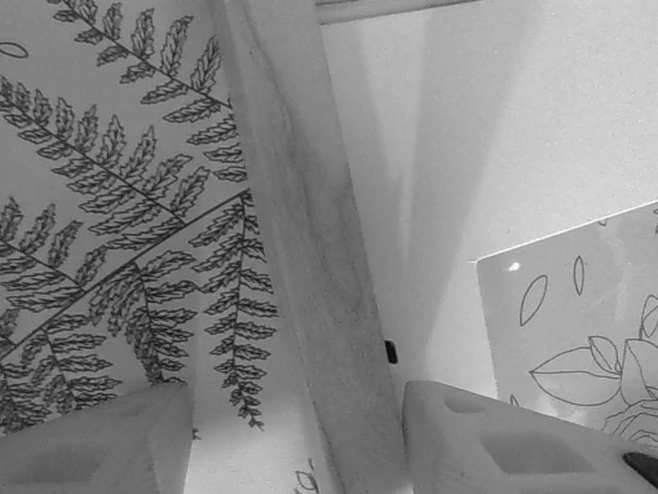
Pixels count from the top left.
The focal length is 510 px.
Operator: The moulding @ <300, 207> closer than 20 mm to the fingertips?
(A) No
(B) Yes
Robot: (A)
